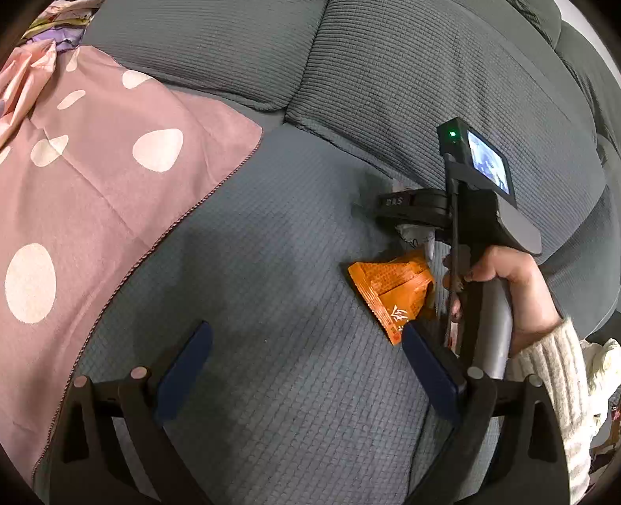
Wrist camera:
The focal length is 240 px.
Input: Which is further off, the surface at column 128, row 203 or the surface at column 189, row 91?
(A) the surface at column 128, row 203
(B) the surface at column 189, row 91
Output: B
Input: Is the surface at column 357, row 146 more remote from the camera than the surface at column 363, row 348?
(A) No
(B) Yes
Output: B
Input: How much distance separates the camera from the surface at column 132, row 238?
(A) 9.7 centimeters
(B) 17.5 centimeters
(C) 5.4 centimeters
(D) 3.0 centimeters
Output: B
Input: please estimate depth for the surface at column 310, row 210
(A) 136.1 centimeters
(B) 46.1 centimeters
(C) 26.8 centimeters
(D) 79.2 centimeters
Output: C
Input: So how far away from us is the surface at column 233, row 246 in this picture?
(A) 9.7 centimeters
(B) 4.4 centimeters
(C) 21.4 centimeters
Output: C
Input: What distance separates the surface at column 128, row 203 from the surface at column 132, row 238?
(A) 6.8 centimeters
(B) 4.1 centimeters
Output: B
